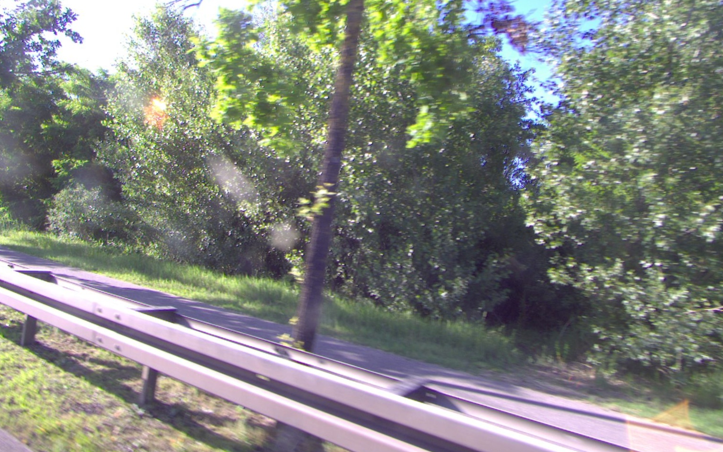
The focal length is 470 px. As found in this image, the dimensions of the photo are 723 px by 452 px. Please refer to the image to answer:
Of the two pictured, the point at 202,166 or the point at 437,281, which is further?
the point at 202,166

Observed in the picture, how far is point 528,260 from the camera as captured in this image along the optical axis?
10.7 m

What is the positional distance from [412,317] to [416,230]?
1660mm

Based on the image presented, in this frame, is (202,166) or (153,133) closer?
(153,133)

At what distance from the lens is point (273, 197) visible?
454 inches

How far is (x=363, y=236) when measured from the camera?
374 inches

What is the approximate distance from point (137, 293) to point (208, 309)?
1.82 meters

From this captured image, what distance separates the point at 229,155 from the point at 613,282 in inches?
338

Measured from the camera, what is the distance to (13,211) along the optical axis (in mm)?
26609

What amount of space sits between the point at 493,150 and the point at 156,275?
8516 millimetres

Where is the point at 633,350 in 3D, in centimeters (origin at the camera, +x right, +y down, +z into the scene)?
(338, 149, 597)

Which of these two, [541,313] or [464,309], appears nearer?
[464,309]

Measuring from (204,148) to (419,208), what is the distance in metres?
6.46

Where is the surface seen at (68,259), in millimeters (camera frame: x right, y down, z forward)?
(-8389, 928, 13012)

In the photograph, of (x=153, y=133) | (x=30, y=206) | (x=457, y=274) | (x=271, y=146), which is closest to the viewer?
(x=271, y=146)

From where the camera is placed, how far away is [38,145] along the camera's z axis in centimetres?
2393

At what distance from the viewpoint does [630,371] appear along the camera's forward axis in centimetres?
739

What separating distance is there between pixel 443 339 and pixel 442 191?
9.60ft

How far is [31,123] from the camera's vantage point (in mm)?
24215

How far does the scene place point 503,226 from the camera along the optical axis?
11247 millimetres

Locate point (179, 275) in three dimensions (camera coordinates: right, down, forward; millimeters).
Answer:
(-4314, 1128, 10884)

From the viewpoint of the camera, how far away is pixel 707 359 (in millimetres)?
5444

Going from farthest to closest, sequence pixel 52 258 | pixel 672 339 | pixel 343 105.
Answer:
1. pixel 52 258
2. pixel 672 339
3. pixel 343 105
